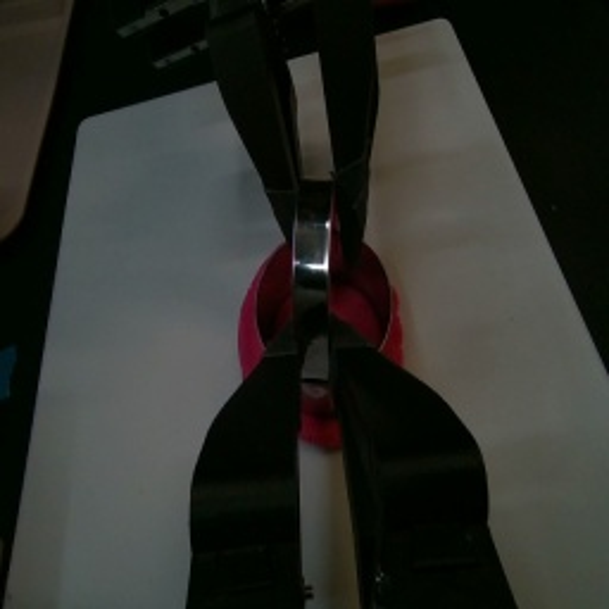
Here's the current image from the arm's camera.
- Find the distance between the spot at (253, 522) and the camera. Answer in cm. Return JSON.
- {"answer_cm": 7.0}
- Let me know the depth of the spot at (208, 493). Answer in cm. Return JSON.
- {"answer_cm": 7.1}
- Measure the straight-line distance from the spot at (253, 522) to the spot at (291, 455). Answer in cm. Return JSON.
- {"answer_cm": 1.3}
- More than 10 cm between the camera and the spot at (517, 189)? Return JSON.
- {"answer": true}
